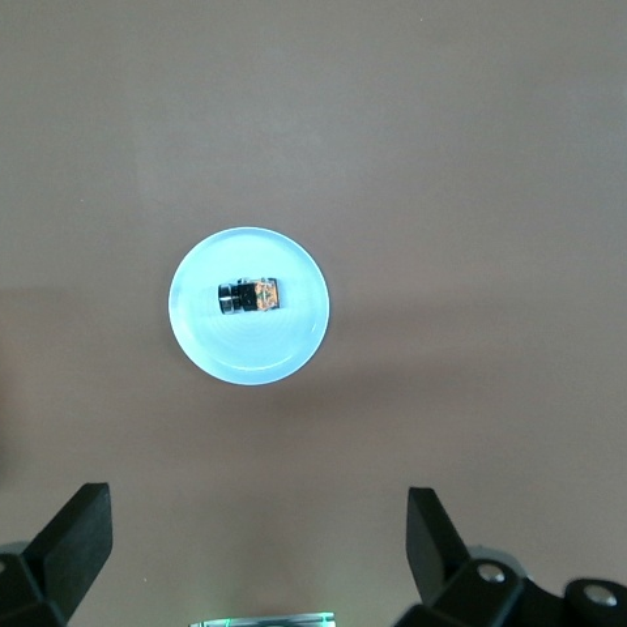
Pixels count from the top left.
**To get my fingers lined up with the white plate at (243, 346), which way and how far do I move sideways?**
left 49mm

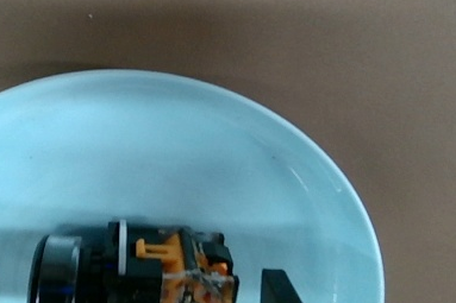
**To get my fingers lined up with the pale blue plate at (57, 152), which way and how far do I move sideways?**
left 25mm

